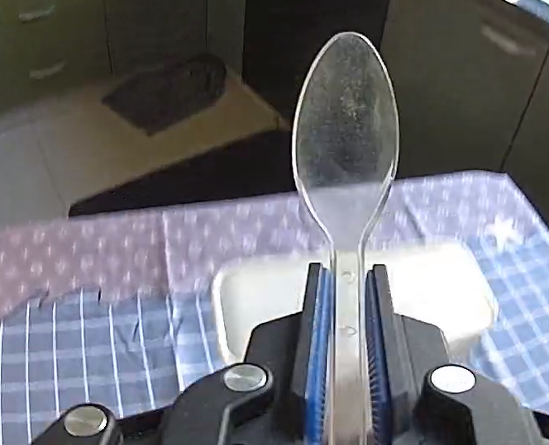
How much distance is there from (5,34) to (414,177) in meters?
1.345

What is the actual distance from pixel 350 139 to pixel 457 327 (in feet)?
0.498

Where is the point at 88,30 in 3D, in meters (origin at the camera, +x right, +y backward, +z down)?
(-0.661, -1.591, -0.639)

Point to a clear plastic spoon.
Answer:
[346,129]

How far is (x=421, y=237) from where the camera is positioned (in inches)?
19.41

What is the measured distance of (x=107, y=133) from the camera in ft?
5.518

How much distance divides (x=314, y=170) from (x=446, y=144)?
1020 millimetres

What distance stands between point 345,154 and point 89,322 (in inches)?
13.54

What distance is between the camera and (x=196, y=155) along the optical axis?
162.8 centimetres

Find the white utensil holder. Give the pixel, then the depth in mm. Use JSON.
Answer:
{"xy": [431, 276], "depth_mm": 278}

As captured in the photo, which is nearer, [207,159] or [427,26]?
[427,26]

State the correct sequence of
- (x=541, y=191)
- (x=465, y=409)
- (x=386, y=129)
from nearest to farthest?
(x=465, y=409) → (x=386, y=129) → (x=541, y=191)

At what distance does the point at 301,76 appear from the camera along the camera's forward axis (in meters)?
1.472

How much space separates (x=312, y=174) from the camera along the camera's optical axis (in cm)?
13.9

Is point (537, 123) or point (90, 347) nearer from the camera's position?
point (90, 347)

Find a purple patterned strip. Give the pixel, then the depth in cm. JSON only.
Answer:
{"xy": [117, 252], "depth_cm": 46.5}

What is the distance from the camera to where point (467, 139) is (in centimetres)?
101.6

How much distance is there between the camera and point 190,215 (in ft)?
1.634

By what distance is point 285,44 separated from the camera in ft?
4.820

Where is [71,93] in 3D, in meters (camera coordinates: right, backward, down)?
(-0.761, -1.734, -0.450)
